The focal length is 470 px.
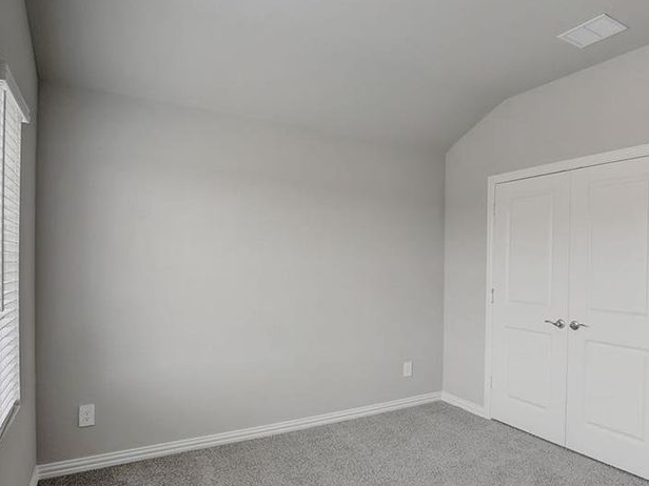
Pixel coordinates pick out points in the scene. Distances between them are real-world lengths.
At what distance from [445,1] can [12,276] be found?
7.91ft

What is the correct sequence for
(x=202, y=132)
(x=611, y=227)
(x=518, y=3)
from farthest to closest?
1. (x=202, y=132)
2. (x=611, y=227)
3. (x=518, y=3)

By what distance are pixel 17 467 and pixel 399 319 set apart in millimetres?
2728

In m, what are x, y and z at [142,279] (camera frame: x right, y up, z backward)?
(-1.14, -0.24, -3.13)

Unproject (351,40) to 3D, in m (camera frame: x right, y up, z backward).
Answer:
(0.17, 1.17, -2.74)

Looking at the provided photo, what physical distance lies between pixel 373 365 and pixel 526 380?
123 centimetres

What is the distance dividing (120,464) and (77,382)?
583 mm

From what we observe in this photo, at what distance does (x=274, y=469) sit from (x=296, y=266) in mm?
1414

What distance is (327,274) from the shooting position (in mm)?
3711

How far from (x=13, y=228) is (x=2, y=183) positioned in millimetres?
411

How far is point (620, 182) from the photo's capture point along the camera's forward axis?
276 centimetres

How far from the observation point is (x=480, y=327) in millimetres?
3807

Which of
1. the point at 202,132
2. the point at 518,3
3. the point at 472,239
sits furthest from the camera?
the point at 472,239

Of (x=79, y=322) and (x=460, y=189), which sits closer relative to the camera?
(x=79, y=322)

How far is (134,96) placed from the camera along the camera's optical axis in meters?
3.14

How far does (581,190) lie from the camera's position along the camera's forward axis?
3.00 meters

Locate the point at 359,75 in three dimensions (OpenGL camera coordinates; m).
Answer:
(0.25, 1.12, -3.17)

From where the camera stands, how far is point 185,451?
3179 mm

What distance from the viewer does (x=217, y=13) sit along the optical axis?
8.24ft

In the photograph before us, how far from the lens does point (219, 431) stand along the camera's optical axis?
10.9 feet

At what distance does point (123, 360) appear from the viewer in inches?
121

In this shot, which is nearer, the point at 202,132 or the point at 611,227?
the point at 611,227

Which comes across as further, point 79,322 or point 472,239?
point 472,239
